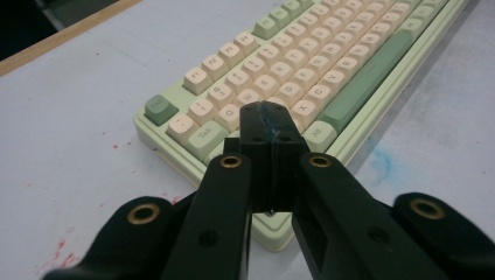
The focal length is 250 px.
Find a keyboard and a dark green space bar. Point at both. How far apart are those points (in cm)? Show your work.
Keyboard: pixel (327, 58), depth ≈ 19.8 cm
Dark green space bar: pixel (337, 114), depth ≈ 16.6 cm
Offset in the image plane ≈ 4.7 cm
Depth offset = 19.8 - 16.6 = 3.2 cm
Total distance = sqrt(offset in the image plane^2 + depth offset^2) = sqrt(4.7^2 + 3.2^2) = 5.7 cm
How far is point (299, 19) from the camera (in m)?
0.229
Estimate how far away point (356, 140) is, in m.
0.163
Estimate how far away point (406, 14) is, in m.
0.225
